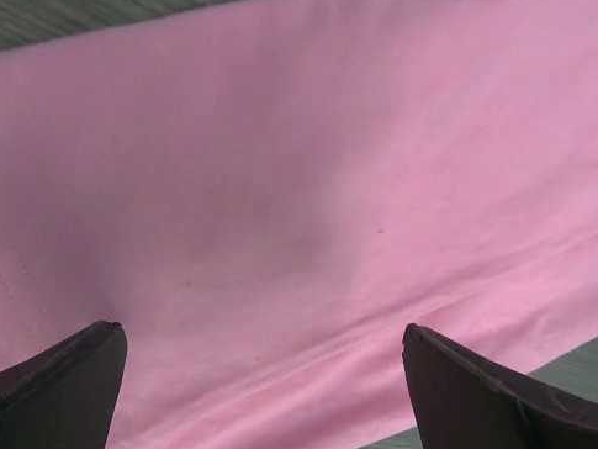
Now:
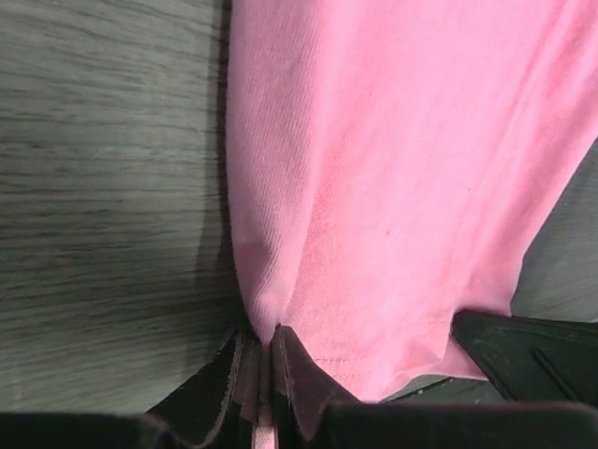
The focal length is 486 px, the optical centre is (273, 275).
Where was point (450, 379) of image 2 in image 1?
out of view
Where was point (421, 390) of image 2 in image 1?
out of view
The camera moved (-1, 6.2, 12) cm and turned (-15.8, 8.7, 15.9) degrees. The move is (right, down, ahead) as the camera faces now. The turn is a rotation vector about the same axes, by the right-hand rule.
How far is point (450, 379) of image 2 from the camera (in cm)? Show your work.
Same point in image 1: out of view, so can't triangulate
Depth ~ 28.0 cm
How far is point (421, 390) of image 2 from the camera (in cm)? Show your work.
Same point in image 1: out of view, so can't triangulate
Depth ~ 26.2 cm
